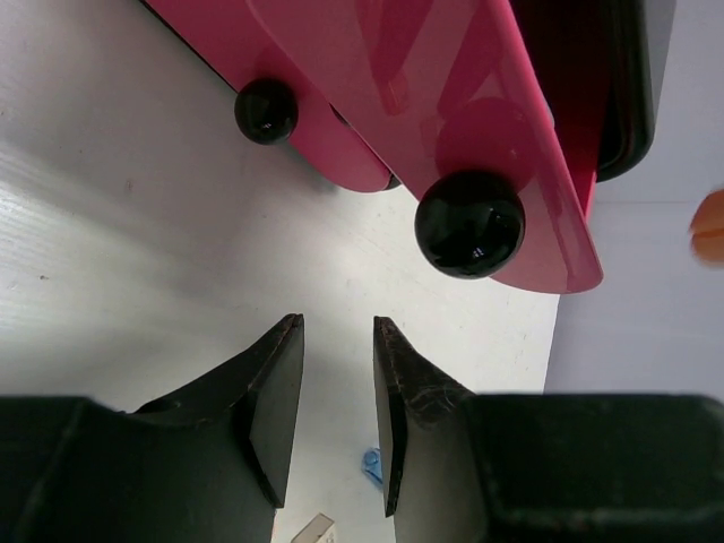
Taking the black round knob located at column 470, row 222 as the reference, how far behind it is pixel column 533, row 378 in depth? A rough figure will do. 62 cm.
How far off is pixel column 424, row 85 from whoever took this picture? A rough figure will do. 10 cm.
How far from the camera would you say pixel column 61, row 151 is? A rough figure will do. 18 cm.
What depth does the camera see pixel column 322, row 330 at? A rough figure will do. 31 cm.
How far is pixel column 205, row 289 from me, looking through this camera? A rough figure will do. 24 cm.
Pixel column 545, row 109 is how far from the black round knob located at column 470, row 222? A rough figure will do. 3 cm.
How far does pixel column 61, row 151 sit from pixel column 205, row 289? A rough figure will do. 9 cm.
